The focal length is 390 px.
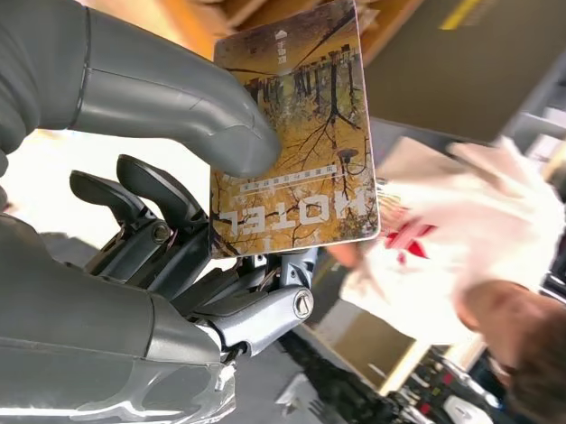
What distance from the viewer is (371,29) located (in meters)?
0.32

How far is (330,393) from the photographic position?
5.985 feet

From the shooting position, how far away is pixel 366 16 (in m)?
0.31

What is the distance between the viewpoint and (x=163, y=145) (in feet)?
1.26

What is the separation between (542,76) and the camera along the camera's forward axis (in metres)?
0.34
